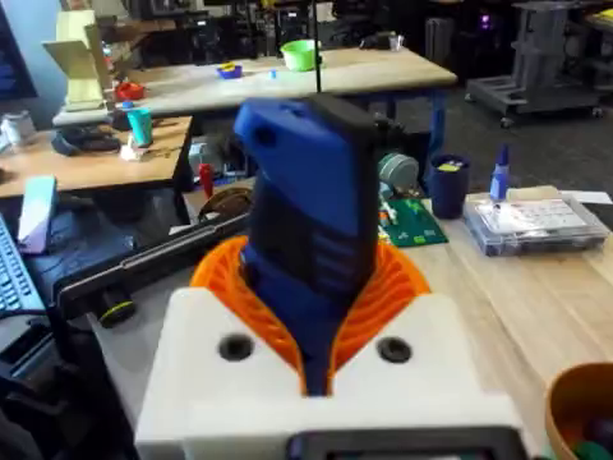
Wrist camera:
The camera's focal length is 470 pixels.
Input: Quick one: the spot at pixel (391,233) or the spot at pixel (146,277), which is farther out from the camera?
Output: The spot at pixel (391,233)
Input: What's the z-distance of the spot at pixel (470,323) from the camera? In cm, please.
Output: 63.3 cm
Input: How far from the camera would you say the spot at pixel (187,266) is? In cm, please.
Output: 53.2 cm
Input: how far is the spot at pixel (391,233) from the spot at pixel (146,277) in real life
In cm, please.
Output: 46.6 cm
